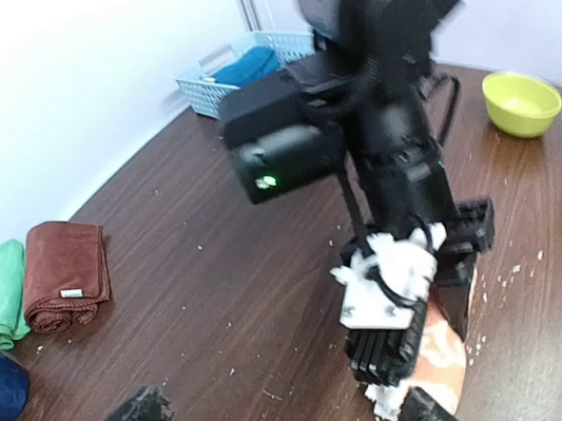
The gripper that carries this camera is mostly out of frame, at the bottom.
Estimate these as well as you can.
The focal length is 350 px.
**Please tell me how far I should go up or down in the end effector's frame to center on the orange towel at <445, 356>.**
Down by 7.7 cm

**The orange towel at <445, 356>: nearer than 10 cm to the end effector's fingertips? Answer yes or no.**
No

